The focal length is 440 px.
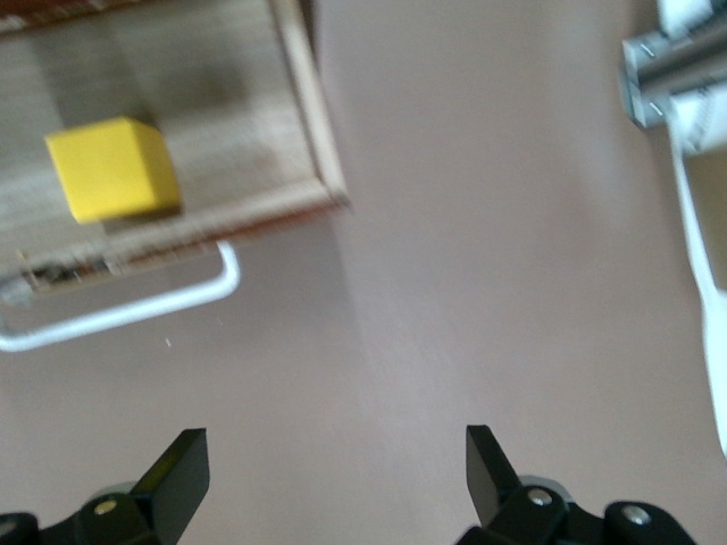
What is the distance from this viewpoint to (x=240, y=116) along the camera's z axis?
30.1cm

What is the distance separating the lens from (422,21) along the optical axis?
1.374ft

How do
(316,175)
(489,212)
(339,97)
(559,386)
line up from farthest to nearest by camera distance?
(559,386), (489,212), (339,97), (316,175)

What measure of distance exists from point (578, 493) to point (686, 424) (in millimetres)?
148

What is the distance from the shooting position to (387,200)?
0.438m

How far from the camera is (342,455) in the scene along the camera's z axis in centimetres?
46.9

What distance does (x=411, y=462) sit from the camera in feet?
1.567

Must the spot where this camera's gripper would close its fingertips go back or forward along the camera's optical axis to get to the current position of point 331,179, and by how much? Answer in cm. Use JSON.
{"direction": "forward", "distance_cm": 10.1}

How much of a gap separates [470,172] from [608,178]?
0.488 ft

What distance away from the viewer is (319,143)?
0.261m

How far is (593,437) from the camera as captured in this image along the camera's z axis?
1.623 feet

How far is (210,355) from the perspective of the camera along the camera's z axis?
1.450 ft

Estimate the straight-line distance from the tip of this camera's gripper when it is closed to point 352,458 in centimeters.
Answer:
33.6

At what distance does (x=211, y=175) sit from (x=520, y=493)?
27.5 cm

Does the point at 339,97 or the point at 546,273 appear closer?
the point at 339,97

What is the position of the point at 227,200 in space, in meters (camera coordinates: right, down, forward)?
(-0.097, -0.052, 0.309)

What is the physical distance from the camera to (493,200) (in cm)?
44.8

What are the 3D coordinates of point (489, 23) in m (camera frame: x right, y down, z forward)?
(0.119, -0.245, 0.425)

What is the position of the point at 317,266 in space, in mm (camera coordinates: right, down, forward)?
(-49, -8, 440)

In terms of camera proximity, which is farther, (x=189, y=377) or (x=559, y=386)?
(x=559, y=386)

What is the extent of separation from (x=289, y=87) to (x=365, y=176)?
0.474ft

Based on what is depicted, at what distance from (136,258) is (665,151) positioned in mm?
506

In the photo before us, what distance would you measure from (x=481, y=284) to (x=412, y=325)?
0.272 ft

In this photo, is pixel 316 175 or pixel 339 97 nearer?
pixel 316 175

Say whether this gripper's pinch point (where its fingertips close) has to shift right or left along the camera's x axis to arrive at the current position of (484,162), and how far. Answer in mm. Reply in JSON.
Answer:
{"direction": "right", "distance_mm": 130}

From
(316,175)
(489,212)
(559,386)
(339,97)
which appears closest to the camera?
(316,175)

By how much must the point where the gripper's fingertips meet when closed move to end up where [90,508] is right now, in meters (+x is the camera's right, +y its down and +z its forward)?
(-0.054, -0.005, -0.062)
